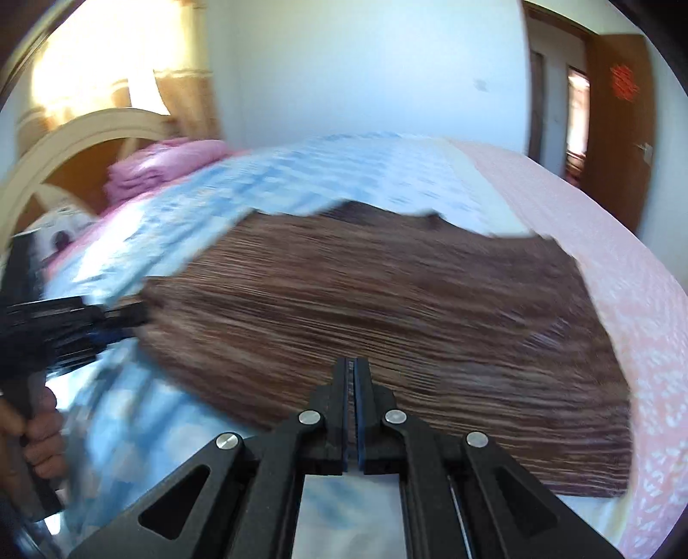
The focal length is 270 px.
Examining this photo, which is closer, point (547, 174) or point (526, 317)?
point (526, 317)

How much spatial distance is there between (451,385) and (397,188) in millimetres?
357

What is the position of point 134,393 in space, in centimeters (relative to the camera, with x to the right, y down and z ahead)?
(-15.8, 7.2, 13.9)

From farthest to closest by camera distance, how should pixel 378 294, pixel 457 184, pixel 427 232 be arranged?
pixel 457 184
pixel 427 232
pixel 378 294

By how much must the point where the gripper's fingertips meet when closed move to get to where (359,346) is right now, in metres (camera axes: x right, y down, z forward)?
(0.007, -0.005, 0.030)

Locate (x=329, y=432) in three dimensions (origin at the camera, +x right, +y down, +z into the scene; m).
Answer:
(-0.005, 0.042, 0.073)

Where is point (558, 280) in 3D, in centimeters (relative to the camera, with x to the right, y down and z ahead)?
(19.6, -1.5, 18.6)

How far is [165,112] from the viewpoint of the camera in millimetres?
1023

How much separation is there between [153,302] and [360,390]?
237 mm

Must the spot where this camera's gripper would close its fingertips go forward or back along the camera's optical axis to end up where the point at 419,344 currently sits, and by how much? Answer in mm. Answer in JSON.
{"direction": "forward", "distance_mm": 30}

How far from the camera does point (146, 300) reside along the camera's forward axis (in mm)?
220

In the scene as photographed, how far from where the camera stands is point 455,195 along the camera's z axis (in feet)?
1.246

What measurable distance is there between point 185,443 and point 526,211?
495 millimetres

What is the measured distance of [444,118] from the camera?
5.448 feet

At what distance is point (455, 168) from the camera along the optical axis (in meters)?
0.534

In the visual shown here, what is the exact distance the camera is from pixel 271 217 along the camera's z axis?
321mm

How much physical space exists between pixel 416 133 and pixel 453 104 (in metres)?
0.416

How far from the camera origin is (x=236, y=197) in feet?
1.598

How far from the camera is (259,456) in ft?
0.201

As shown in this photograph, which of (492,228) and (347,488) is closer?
(347,488)

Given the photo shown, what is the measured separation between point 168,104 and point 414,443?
6.240ft

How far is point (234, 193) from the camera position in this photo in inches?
19.90

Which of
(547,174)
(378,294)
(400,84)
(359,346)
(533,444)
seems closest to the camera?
(533,444)

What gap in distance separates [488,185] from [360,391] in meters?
0.505

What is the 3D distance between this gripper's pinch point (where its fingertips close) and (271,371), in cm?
5.4

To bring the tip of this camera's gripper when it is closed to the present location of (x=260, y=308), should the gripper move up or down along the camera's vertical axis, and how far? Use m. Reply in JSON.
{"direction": "up", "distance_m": 0.027}

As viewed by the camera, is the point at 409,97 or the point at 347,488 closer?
the point at 347,488
